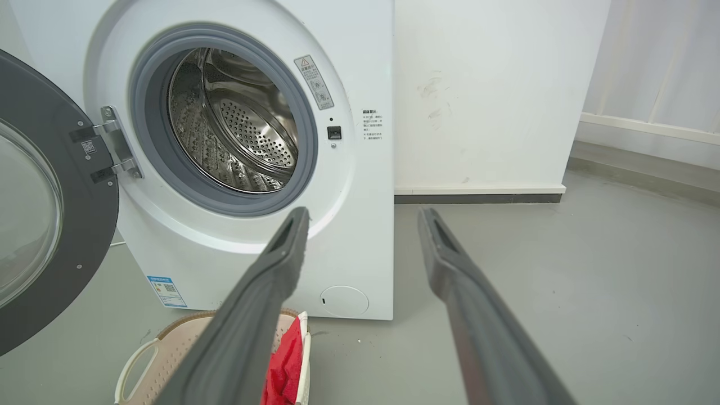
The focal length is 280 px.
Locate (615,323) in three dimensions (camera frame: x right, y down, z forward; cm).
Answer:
(62.4, 29.5, 63.8)

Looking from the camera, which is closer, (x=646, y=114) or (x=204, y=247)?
(x=204, y=247)

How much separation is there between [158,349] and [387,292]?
463mm

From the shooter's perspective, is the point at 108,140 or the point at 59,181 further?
the point at 108,140

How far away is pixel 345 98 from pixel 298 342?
16.90 inches

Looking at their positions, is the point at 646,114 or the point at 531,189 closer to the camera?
the point at 531,189

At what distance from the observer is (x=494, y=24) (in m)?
0.835

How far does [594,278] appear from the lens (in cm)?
75.7

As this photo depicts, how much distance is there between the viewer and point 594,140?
4.580ft

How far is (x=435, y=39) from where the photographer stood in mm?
873

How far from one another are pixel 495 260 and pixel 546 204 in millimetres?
438

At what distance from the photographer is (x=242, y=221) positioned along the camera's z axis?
0.581m

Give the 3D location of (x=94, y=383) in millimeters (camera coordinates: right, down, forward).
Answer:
(-600, 419, 600)

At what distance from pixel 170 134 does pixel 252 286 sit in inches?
24.44

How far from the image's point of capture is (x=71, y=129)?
0.436m

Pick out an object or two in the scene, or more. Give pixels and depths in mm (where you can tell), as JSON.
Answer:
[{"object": "dark skirting strip", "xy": [478, 197], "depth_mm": 1121}, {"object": "door", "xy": [39, 207]}]

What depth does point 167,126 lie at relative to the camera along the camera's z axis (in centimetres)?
55.3

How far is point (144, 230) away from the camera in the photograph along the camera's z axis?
23.73 inches
